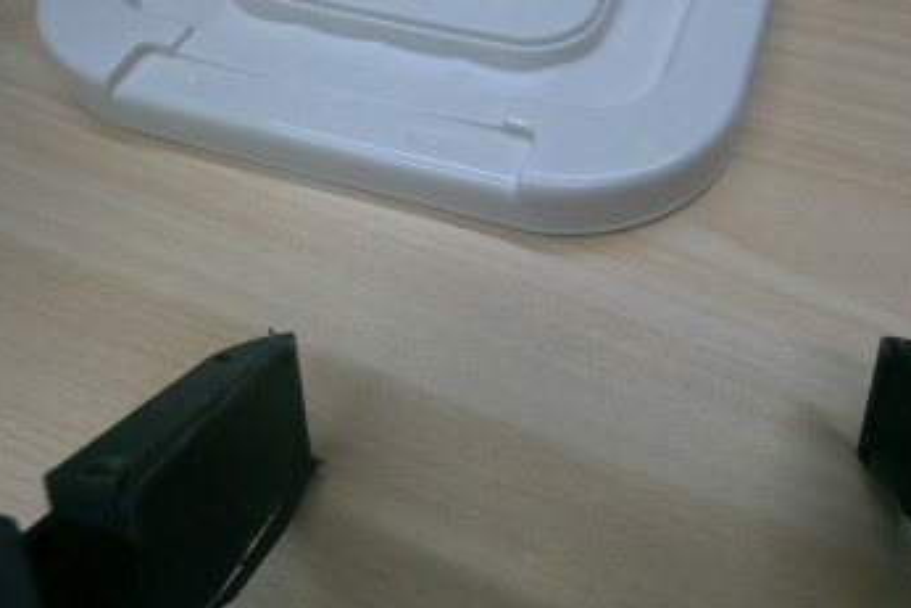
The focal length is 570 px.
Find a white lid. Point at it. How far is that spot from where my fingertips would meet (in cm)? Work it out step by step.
Where the fingertips would meet: at (576, 348), depth ≈ 11.2 cm
White lid: at (538, 114), depth ≈ 11.6 cm
Forward = object depth - fingertip depth = 11.6 - 11.2 = 0.4 cm
Right of the fingertips ≈ -0.7 cm
Down from the fingertips ≈ -4.7 cm
Straight-line distance = √(forward² + right² + down²) = √(0.4² + (-0.7)² + (-4.7)²) = 4.8 cm
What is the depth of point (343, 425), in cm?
10.0
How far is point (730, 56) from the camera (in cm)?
12.4
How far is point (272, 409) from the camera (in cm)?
7.2
